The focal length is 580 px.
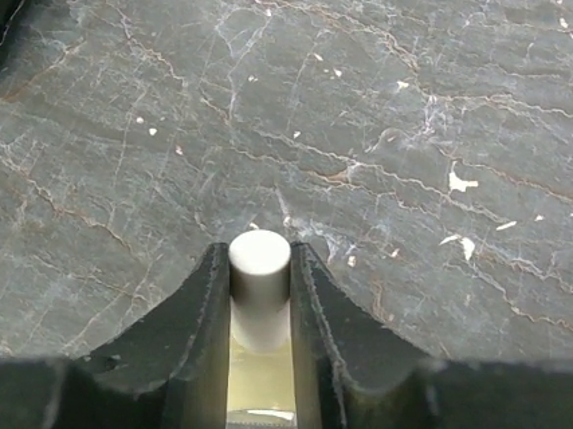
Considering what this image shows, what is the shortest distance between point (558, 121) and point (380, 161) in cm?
7.4

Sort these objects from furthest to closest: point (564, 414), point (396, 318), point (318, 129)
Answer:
1. point (318, 129)
2. point (396, 318)
3. point (564, 414)

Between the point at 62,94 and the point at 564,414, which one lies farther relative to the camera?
the point at 62,94

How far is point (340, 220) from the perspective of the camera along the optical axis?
8.34 inches

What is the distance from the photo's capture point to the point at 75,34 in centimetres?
23.4

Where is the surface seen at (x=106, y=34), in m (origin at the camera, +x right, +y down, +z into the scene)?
(-0.075, -0.075, 0.235)

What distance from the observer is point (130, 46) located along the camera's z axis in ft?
0.766

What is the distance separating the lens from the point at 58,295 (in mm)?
198

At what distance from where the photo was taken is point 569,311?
20.4 centimetres

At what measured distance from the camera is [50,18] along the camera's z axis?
23.7 cm

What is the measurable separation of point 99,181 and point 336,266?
9.2cm

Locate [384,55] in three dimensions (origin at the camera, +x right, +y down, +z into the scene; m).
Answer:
(0.040, -0.065, 0.237)

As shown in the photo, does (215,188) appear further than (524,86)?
No

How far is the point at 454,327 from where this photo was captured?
0.658 ft

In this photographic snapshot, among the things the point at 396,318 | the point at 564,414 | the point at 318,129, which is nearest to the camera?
the point at 564,414

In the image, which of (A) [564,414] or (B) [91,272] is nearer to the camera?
(A) [564,414]

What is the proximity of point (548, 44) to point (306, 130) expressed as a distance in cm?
11.0

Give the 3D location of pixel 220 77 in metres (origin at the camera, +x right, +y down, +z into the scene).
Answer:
(-0.027, -0.055, 0.230)

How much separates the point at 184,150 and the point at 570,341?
5.98 inches

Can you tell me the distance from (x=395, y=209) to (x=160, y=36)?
119mm

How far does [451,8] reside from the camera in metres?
0.247

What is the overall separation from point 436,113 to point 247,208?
8.4 cm

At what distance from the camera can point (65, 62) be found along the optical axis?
0.230m
